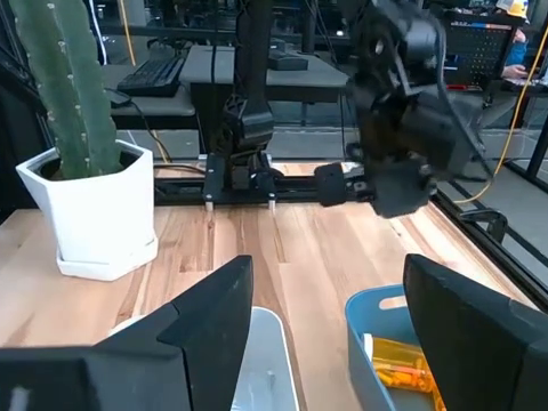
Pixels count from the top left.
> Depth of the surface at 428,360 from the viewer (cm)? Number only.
8.9
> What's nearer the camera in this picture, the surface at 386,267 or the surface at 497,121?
surface at 386,267
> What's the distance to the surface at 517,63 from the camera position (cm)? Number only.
239.3
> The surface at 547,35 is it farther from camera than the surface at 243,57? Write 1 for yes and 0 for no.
1
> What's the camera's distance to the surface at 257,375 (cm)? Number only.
33.9
